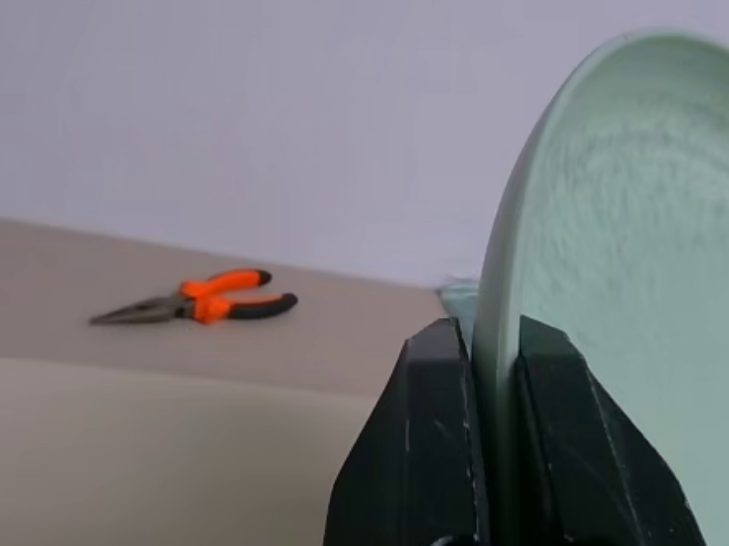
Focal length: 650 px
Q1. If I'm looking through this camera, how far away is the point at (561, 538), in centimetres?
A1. about 5.9 centimetres

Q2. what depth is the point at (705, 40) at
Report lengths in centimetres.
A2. about 15.8 centimetres

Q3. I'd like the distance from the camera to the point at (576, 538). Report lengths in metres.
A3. about 0.058 metres

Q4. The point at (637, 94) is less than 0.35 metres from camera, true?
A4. yes

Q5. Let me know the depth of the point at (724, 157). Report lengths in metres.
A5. about 0.173 metres

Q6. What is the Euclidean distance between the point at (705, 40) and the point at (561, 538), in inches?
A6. about 5.8 inches

